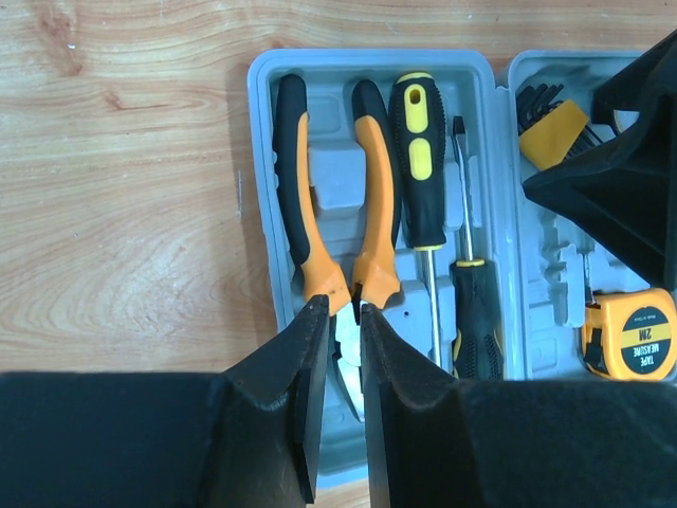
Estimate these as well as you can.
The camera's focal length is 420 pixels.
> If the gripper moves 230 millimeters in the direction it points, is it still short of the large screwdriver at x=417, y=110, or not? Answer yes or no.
No.
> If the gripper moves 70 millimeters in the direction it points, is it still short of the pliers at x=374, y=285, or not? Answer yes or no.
No.
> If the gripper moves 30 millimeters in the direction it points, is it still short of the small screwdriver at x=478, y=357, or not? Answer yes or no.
No.
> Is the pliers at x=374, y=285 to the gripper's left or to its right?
Right.
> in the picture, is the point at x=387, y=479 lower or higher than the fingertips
Lower.
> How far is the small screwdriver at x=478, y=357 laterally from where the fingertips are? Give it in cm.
Right: 6.8 centimeters.
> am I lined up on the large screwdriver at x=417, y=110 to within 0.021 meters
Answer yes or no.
No.
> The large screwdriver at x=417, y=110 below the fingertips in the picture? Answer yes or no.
No.
